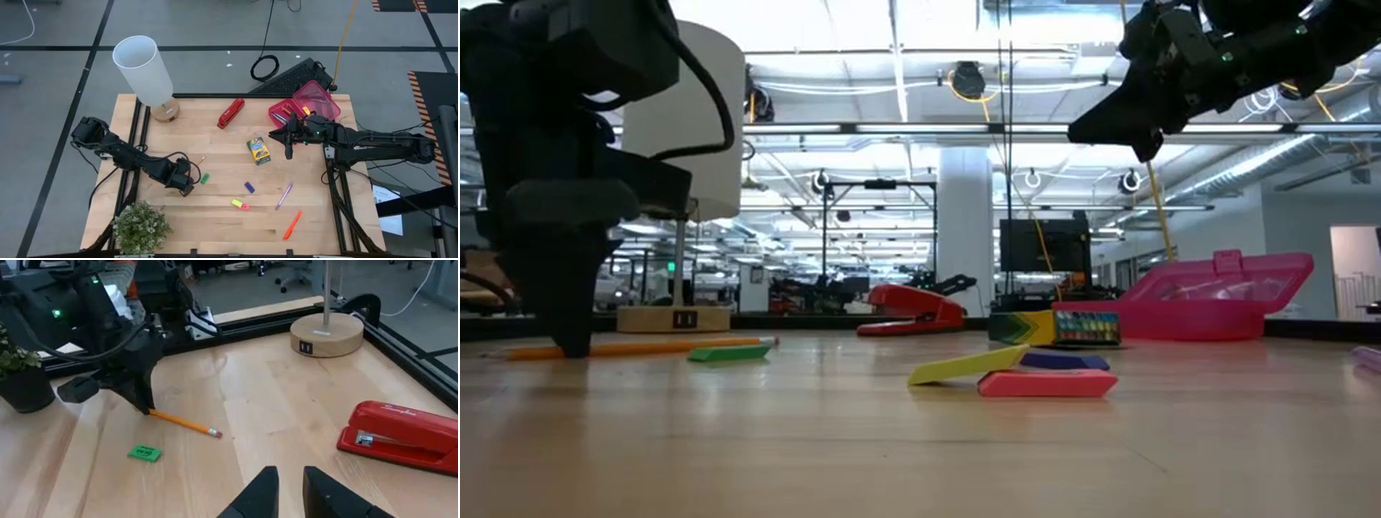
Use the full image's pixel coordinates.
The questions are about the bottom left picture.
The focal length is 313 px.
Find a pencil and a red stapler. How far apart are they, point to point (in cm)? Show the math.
Pencil: pixel (185, 422), depth: about 45.9 cm
Red stapler: pixel (427, 440), depth: about 32.8 cm
Gap in the image plane: about 28.7 cm
Depth gap = 45.9 - 32.8 = 13.1 cm
Total distance = sqrt(gap in the image plane^2 + depth gap^2) = sqrt(28.7^2 + 13.1^2) = 31.5 cm
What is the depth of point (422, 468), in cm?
34.9
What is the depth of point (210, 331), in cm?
65.7
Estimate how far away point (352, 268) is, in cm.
385.5
